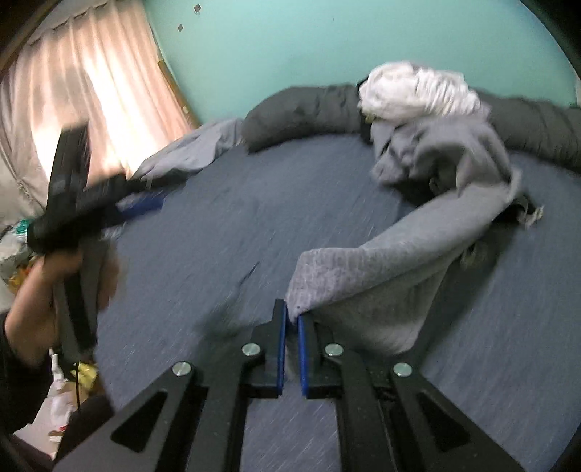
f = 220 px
| closest to lens, the spot at pixel (x=265, y=82) or the spot at pixel (x=237, y=328) | the spot at pixel (x=237, y=328) |
| closest to lens, the spot at pixel (x=190, y=129) or the spot at pixel (x=136, y=263) | the spot at pixel (x=136, y=263) |
| closest to lens, the spot at pixel (x=176, y=238) or the spot at pixel (x=307, y=59) | the spot at pixel (x=176, y=238) |
| the spot at pixel (x=299, y=396) distance to camera | 23.1cm |
| straight-line distance the spot at pixel (x=190, y=129) to the spot at pixel (x=299, y=396) | 212.4cm |
| distance from the spot at pixel (x=237, y=328) to the spot at pixel (x=176, y=238) | 40.7cm |
| straight-line distance the spot at pixel (x=307, y=59) to the spot at pixel (x=136, y=263) | 125.9cm |
